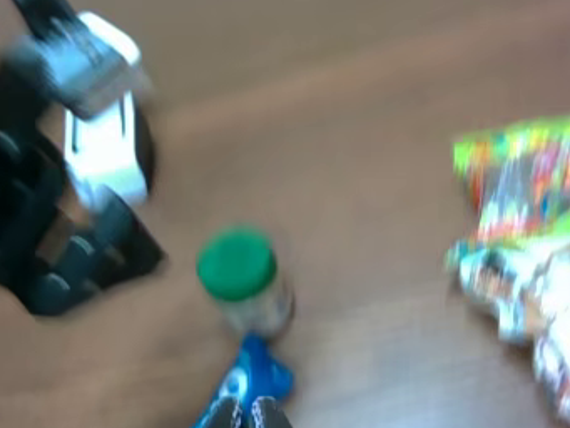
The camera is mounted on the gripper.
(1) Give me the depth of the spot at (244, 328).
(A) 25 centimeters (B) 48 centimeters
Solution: B
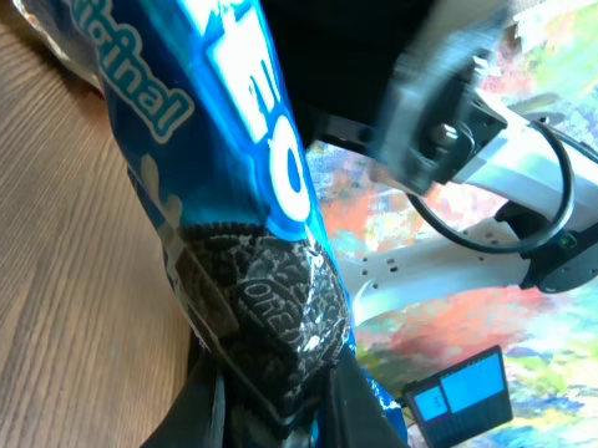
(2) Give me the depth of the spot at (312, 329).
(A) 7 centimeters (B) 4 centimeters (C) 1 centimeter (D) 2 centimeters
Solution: A
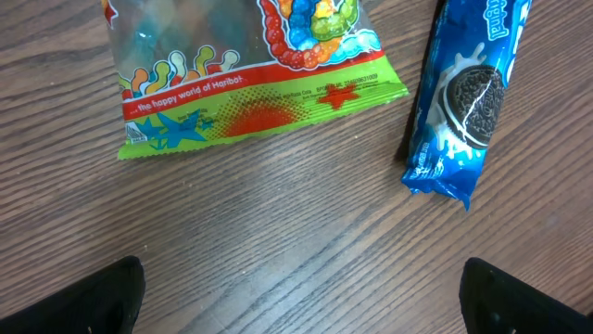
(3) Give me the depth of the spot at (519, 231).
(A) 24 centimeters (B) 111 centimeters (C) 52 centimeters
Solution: A
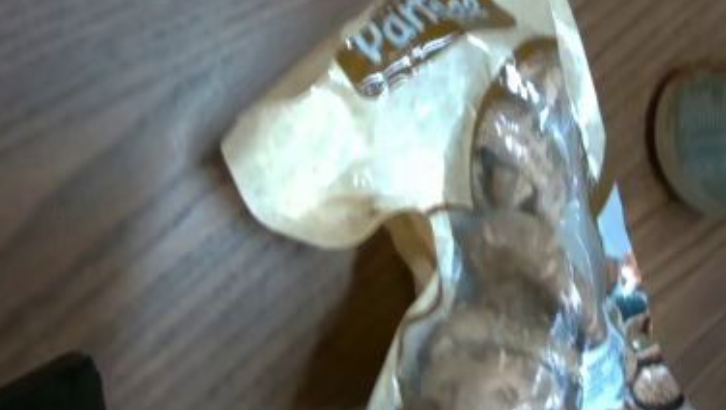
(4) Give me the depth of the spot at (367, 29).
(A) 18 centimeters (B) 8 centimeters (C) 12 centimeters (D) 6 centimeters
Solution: A
